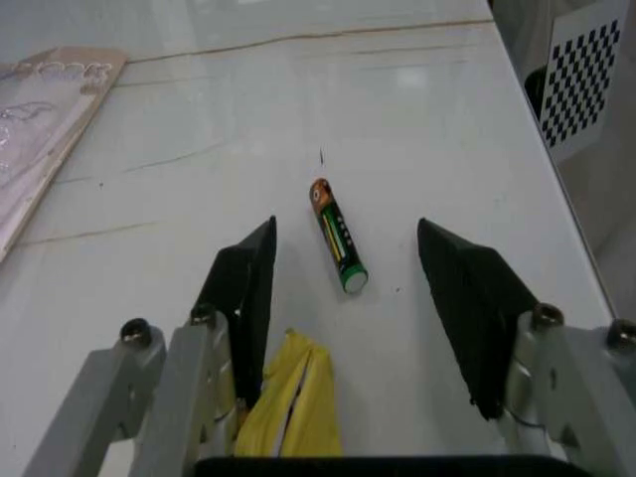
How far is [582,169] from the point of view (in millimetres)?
964

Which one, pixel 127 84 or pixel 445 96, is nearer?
pixel 445 96

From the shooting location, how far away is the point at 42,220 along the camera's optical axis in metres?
0.16

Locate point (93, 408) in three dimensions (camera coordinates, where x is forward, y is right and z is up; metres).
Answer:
(0.064, -0.045, -0.026)

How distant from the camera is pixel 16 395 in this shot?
10.8cm

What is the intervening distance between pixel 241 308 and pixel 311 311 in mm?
36

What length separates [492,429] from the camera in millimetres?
92

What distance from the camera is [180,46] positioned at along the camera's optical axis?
0.26 meters

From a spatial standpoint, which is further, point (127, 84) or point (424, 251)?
point (127, 84)

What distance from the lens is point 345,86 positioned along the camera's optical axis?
202mm

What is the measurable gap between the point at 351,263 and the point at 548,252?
0.08 m

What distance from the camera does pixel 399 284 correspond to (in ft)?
0.39

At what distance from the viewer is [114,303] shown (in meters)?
0.12

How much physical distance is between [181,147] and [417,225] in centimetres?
13.2

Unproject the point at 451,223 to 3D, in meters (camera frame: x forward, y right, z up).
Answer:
(0.134, 0.057, 0.004)

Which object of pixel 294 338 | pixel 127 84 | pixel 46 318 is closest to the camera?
pixel 294 338

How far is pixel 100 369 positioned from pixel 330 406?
59mm

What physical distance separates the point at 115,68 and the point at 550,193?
0.29 metres

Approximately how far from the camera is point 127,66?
24.6cm

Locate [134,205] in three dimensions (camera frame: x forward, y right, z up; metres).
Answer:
(0.157, -0.089, 0.011)

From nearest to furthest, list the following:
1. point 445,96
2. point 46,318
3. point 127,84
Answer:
1. point 46,318
2. point 445,96
3. point 127,84

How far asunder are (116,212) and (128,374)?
0.10m
